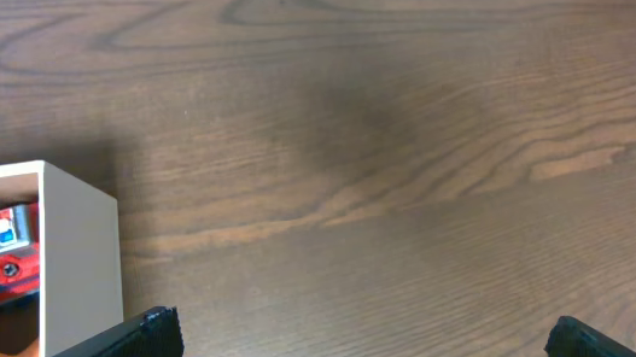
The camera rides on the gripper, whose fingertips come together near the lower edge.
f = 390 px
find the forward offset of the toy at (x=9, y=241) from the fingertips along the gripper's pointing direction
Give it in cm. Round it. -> 16 cm.
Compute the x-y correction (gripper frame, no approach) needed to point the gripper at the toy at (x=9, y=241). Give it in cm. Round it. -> 25 cm to the left, 7 cm down.
